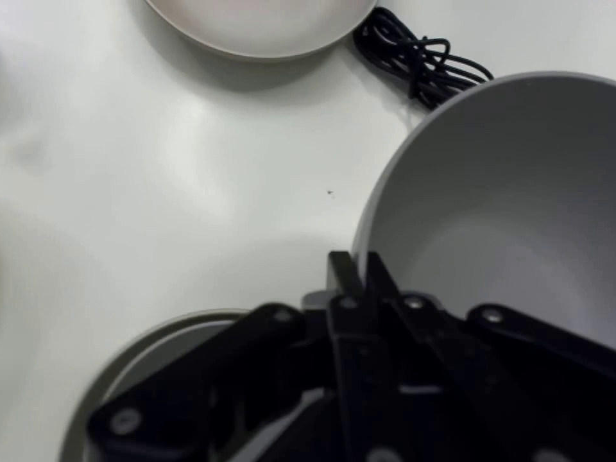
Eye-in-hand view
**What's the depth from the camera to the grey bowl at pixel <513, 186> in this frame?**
~23.5cm

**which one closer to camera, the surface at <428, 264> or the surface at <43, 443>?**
the surface at <428, 264>

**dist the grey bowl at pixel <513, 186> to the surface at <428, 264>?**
~5.5cm

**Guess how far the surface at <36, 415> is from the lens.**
~33.1cm

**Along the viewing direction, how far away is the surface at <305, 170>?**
~40.0cm

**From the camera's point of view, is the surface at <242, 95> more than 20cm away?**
yes

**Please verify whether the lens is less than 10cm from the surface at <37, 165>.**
no

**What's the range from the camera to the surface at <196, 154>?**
~38.4cm

